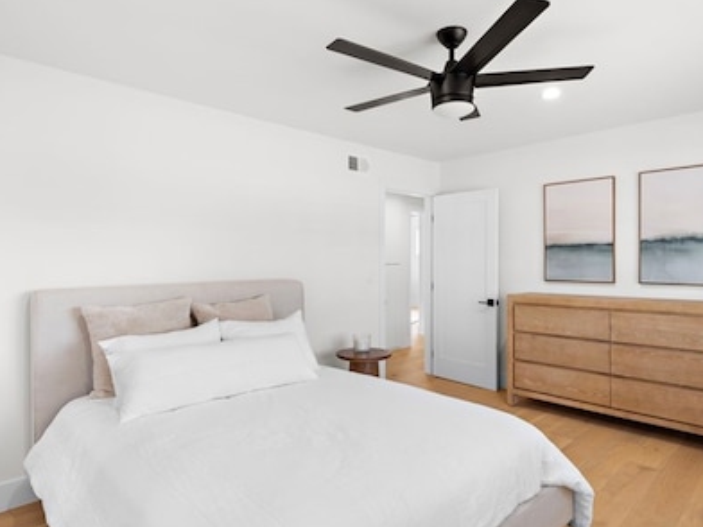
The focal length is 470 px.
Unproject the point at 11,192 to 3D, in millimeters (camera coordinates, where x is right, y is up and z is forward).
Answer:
(-1833, 388, 2645)

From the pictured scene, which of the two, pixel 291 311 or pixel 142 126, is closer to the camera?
pixel 142 126

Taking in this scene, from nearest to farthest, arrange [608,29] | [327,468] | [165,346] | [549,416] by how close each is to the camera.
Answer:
1. [327,468]
2. [608,29]
3. [165,346]
4. [549,416]

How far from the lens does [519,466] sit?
184cm

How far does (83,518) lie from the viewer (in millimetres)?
1685

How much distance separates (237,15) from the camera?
6.93 feet

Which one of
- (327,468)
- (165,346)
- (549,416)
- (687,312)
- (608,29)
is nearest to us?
(327,468)

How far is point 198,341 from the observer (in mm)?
2707

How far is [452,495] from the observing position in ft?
5.18

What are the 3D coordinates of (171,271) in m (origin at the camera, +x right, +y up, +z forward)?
(-1.20, -0.05, 3.23)

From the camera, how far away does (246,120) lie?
3.61 meters

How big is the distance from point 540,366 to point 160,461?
316 centimetres

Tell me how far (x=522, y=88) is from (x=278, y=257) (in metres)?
2.20

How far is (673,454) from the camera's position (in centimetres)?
301

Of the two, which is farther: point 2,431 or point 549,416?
point 549,416

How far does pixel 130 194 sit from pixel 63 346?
39.0 inches

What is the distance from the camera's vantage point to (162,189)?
3.19 metres

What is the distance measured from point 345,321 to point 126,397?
2.28 meters

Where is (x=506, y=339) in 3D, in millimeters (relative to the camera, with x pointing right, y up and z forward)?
(1451, -703, 4244)

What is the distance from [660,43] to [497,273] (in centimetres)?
261

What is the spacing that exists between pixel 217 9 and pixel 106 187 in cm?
143

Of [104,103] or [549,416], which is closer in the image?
[104,103]

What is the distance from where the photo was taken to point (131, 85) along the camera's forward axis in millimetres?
3010
